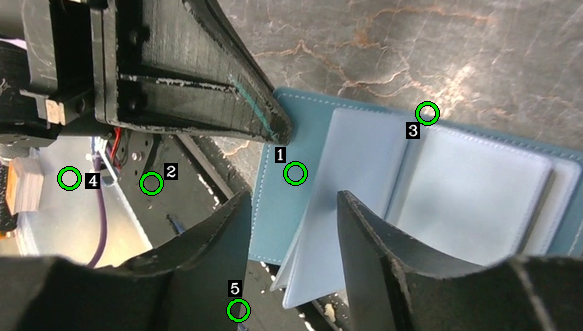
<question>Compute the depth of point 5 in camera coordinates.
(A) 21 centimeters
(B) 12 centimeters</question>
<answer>B</answer>
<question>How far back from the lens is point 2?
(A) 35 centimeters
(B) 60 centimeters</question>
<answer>A</answer>
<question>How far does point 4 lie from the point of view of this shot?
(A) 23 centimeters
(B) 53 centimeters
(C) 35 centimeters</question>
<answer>B</answer>
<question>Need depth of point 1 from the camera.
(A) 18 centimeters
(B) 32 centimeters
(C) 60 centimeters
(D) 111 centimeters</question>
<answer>A</answer>
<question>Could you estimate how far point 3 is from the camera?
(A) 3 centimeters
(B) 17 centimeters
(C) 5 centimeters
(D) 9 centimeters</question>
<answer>B</answer>
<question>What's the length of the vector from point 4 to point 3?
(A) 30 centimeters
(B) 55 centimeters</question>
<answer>B</answer>
